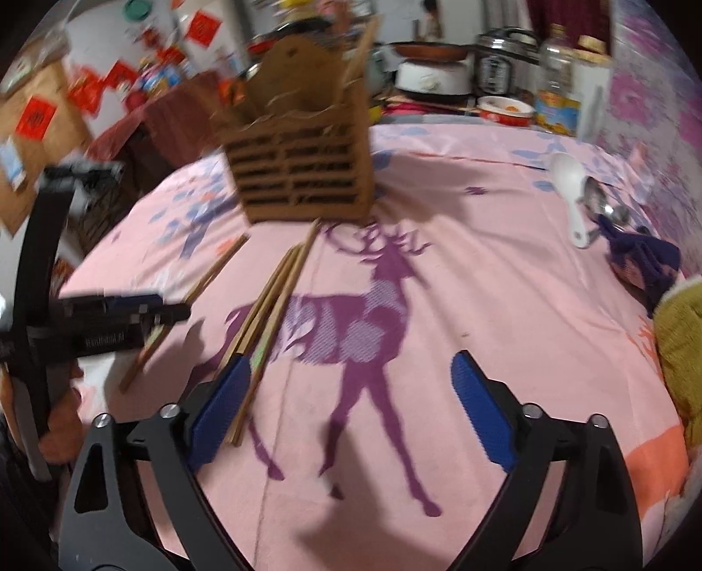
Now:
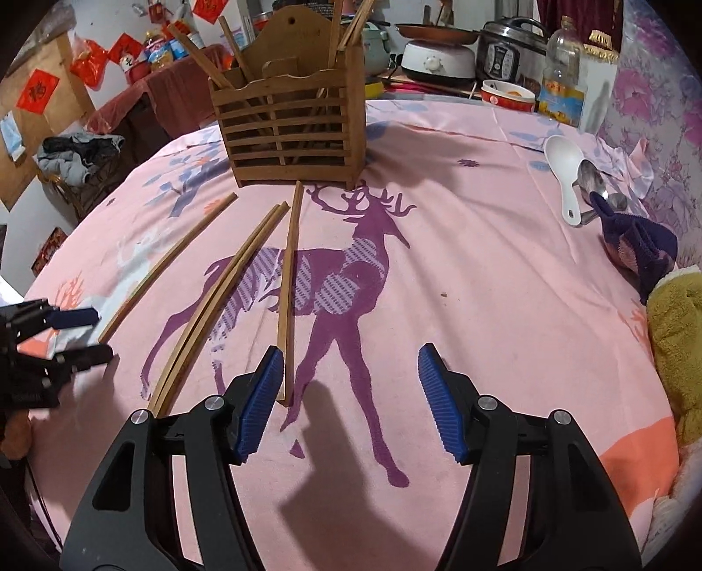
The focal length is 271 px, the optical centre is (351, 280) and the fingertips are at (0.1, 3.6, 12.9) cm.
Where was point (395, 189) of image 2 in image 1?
[409, 225]
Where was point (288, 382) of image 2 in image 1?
[323, 431]
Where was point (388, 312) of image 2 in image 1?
[414, 356]
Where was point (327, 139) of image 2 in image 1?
[336, 177]
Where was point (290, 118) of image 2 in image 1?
[298, 157]
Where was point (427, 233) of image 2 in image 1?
[444, 272]
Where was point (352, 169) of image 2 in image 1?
[363, 207]
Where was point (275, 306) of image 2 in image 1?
[301, 356]
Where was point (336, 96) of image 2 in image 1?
[344, 134]
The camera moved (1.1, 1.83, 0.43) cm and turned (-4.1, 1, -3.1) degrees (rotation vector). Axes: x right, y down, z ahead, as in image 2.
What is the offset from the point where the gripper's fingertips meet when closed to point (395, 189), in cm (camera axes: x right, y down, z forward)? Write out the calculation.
Match in image 1: (409, 225)
Lens distortion: too large to triangulate
Depth ≈ 23.4 cm
Right of the camera ≈ 4.0 cm
Down from the camera ≈ -8.3 cm
From the fingertips = (right, down, depth) - fingertips = (4.0, -8.3, 23.4) - (0.1, 3.6, 12.9) = (3.9, -11.9, 10.5) cm
Between the fingers? no
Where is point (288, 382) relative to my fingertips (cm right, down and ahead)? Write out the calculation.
Match in image 1: (323, 431)
Lens distortion: large, but it mostly cancels out here
Corrected for the turn = (323, 431) rotated by (4.1, -1, 3.1) degrees = (312, 405)
Parallax in x = 312 - 288 = 24 px
Pixels from centre = 312 - 351 = -39 px
Depth = (focal length * move right - pixels from centre * move ahead) / parallax = (271 * 1.1 - (-39) * 0.43) / 24 = (298.1 - (-16.77)) / 24 = 314.87 / 24 = 13.1 cm
Right of the camera ≈ -3.3 cm
Down from the camera ≈ 5.3 cm
From the fingertips = (right, down, depth) - fingertips = (-3.3, 5.3, 13.1) - (0.1, 3.6, 12.9) = (-3.4, 1.7, 0.2) cm
Between the fingers? maybe
